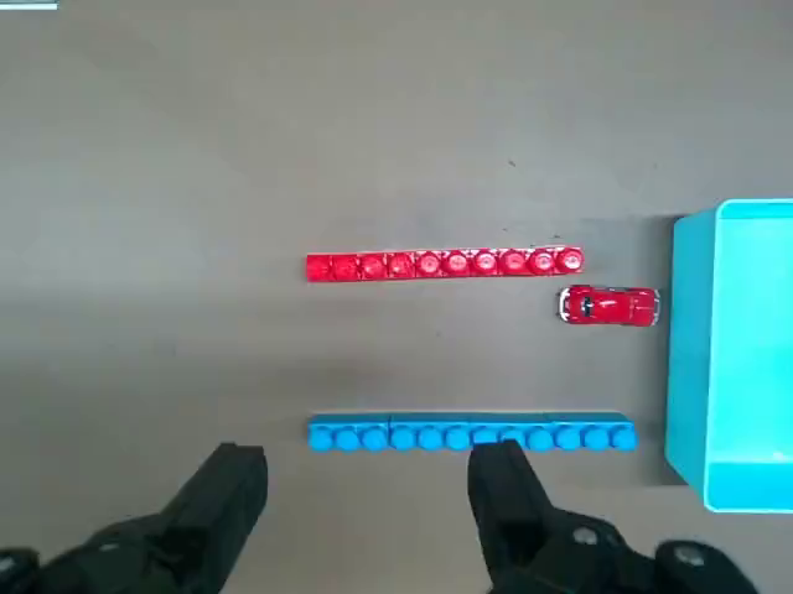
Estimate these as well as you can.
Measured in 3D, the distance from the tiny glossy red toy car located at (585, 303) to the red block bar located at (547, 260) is 3 inches.
